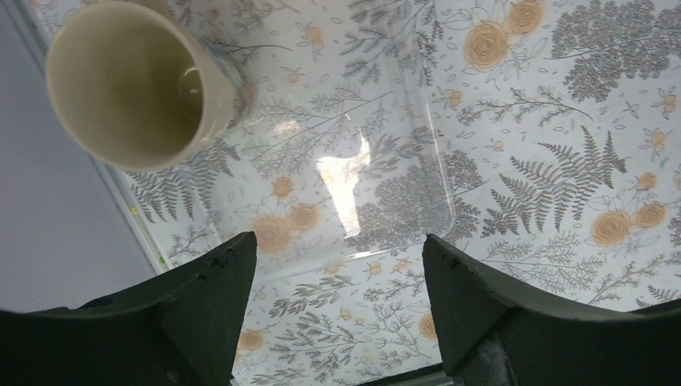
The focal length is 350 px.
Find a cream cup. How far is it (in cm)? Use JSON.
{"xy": [128, 80], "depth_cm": 24.0}
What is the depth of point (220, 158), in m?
0.348
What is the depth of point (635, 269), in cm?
38.1
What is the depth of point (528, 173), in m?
0.349
